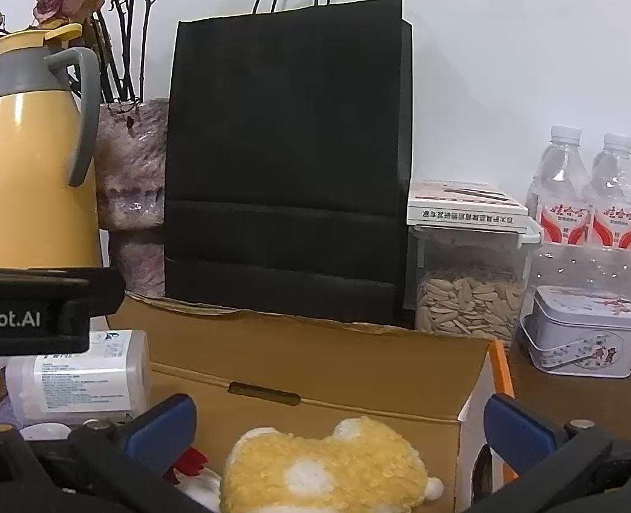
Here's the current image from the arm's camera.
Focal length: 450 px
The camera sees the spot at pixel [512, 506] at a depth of 6cm.
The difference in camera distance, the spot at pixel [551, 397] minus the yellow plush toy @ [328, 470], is 15cm.
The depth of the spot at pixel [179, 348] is 35cm.
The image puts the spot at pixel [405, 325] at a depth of 44cm.
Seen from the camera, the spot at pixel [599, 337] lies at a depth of 34cm.
